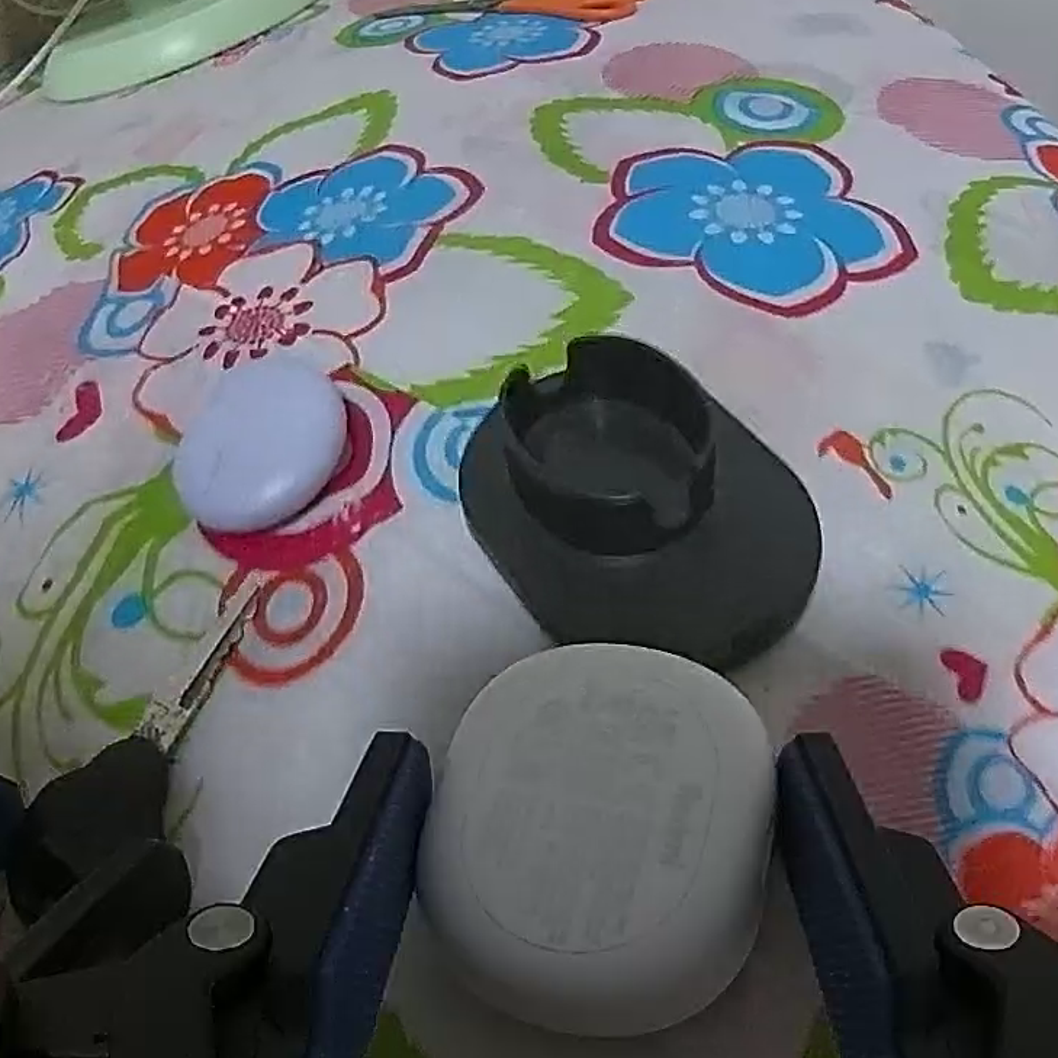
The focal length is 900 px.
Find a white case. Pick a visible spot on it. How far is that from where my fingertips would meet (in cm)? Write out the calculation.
Where the fingertips would meet: pixel (609, 776), depth ≈ 12.9 cm
White case: pixel (601, 838), depth ≈ 10.3 cm
Forward = object depth - fingertip depth = 10.3 - 12.9 = -2.6 cm
Right of the fingertips ≈ -0.1 cm
Down from the fingertips ≈ 0.0 cm
Distance = sqrt(forward^2 + right^2 + down^2) = sqrt((-2.6)^2 + (-0.1)^2 + 0.0^2) = 2.6 cm
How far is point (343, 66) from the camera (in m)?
0.32
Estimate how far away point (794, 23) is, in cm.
31.0
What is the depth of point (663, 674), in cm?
11.7
